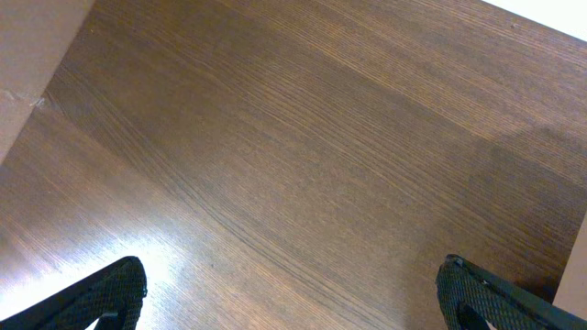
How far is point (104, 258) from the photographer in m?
0.438

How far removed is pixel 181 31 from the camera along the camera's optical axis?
450mm

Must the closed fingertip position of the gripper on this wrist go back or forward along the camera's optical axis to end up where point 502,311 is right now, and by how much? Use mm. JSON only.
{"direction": "back", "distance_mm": 28}

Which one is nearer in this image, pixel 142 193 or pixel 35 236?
pixel 142 193

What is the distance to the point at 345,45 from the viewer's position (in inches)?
15.52

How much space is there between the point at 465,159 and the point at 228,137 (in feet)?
0.994

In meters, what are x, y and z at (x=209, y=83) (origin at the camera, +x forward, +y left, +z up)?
(0.431, 0.123, 0.119)

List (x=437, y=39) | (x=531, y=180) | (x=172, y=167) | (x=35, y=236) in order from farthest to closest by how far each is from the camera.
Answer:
(x=35, y=236)
(x=172, y=167)
(x=437, y=39)
(x=531, y=180)

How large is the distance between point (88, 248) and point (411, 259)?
46.0cm

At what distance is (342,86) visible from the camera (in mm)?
390

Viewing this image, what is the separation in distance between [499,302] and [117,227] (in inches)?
19.15

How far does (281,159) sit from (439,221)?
209mm

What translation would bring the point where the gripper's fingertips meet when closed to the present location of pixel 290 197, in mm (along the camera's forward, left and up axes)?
(294, 4, -8)

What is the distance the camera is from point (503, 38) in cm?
35.5

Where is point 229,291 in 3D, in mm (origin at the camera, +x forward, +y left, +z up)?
(393, 86, -167)

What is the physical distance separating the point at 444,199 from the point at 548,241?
0.115 m

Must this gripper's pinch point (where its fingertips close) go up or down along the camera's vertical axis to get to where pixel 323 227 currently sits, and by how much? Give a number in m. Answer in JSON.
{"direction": "down", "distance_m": 0.045}

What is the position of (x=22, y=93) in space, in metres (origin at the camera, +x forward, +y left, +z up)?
(0.470, 0.433, 0.116)

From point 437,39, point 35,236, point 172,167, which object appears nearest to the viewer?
point 437,39

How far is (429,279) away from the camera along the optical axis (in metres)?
0.346

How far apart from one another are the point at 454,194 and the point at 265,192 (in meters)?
0.232

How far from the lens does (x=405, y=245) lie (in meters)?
0.355

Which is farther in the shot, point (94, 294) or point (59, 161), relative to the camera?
point (59, 161)

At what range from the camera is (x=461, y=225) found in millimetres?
345

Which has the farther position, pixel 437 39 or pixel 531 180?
pixel 437 39

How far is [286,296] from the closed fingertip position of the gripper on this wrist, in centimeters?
31.2

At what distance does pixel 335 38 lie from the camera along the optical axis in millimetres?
398
